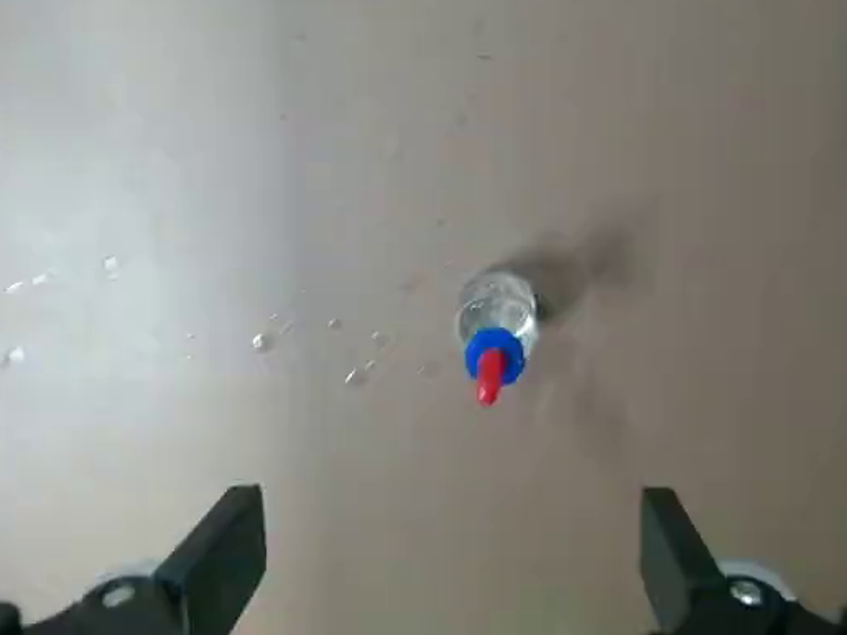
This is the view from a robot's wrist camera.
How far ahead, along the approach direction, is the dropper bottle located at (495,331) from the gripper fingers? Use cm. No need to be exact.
Around 22 centimetres to go.
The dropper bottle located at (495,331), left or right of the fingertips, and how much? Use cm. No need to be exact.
Close to 1 centimetre to the right.
